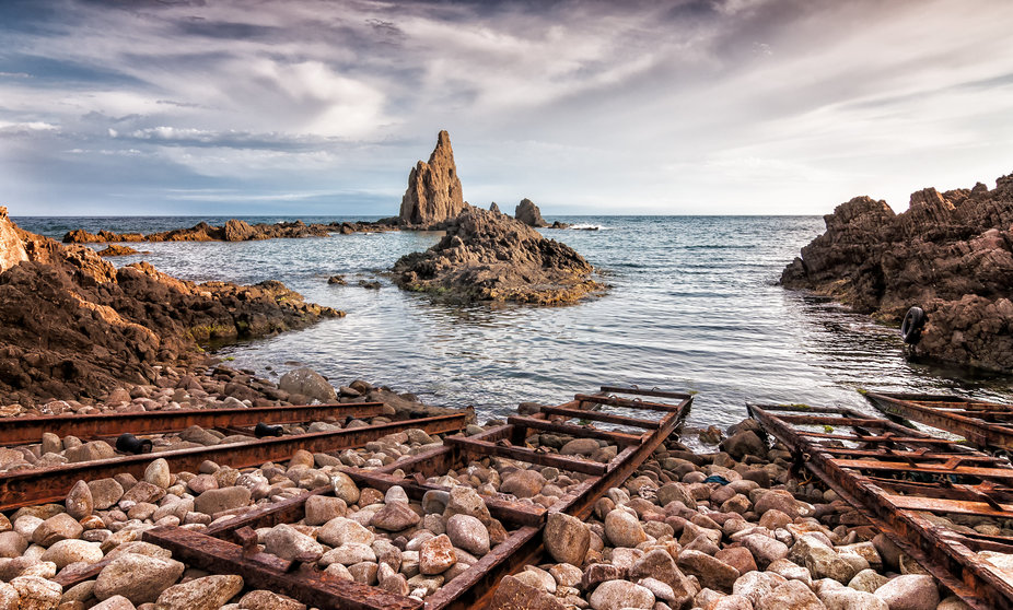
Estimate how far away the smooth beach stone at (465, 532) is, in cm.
310.4
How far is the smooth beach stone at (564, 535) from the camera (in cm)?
320.9
